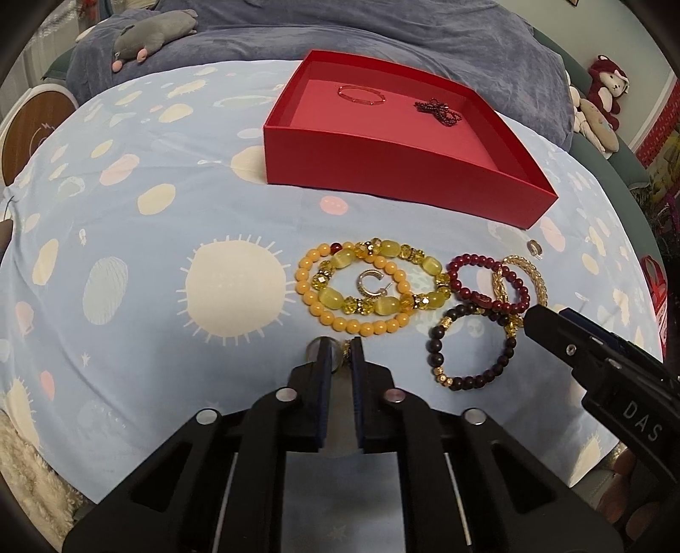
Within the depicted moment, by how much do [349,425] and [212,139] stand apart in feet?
0.82

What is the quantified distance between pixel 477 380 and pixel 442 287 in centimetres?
6.2

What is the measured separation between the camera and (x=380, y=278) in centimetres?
15.5

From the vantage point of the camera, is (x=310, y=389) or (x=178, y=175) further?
(x=178, y=175)

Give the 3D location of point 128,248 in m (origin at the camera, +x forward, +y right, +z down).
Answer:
(0.136, -0.145, -0.019)

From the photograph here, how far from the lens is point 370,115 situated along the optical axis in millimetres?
253

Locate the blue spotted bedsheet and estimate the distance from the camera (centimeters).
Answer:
[128,213], 14.8 centimeters

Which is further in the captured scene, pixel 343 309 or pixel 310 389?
pixel 343 309

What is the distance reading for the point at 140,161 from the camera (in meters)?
0.17

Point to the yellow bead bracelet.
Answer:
(336,326)

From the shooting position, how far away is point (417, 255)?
0.16m

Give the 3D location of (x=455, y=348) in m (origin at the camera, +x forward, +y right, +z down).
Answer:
(0.141, 0.068, 0.043)

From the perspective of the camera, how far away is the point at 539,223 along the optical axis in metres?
0.22

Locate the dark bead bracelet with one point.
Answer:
(472, 347)

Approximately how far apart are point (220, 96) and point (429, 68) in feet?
2.52

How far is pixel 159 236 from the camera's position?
0.472ft

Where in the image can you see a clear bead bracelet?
(317, 351)

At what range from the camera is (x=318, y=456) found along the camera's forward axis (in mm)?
103

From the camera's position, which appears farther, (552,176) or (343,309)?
(552,176)

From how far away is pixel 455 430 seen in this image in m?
0.06

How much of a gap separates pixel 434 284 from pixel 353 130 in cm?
17.2

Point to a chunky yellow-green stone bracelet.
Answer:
[383, 277]
